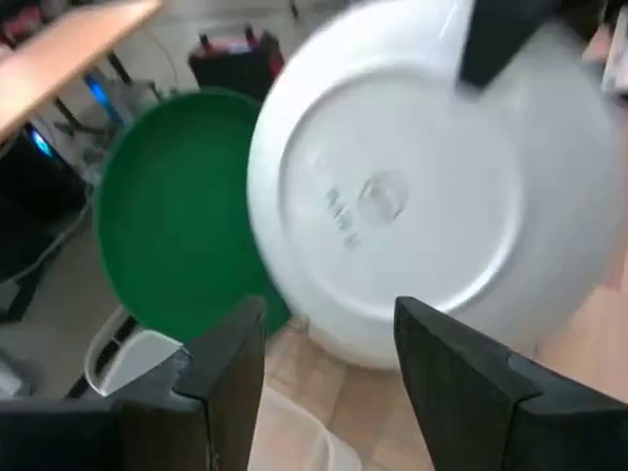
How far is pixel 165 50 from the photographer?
3.364 m

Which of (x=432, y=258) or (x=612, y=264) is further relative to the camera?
(x=612, y=264)

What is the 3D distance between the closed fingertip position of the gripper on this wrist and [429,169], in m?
0.124

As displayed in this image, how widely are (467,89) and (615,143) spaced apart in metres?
0.071

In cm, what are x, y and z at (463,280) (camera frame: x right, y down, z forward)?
(7.4, 2.2, 21.3)

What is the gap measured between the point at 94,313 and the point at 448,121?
1.910 meters

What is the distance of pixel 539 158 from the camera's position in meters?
0.194

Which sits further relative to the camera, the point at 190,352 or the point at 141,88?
the point at 141,88

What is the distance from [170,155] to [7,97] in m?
1.552

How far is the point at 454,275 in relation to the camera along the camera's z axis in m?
0.214

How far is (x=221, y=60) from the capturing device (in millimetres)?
2183

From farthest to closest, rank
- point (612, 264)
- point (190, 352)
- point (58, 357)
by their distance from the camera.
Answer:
point (58, 357)
point (612, 264)
point (190, 352)

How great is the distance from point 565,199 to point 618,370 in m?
0.250

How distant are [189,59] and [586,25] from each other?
235.7cm

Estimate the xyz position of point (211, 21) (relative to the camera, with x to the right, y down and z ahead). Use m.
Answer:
(-0.853, -1.771, 3.468)

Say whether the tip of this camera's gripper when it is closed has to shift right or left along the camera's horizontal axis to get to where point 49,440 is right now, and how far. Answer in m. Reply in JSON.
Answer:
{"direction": "left", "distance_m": 0.026}

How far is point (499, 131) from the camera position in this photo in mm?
194

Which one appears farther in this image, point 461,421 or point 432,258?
point 432,258

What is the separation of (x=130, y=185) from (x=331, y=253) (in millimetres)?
221

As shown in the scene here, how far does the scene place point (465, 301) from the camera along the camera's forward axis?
0.212 m

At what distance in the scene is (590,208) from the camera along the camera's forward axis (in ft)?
0.653

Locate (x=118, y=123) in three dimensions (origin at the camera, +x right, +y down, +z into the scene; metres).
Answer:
(-0.964, -0.551, 2.038)

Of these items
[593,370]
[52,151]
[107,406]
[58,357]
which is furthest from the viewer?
[52,151]

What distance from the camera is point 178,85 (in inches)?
113.66

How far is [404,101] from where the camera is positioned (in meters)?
0.206

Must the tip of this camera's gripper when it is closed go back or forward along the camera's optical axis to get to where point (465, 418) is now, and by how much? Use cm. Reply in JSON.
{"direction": "back", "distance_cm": 3.7}

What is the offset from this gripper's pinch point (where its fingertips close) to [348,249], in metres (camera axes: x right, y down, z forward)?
(0.014, -0.013, 0.125)
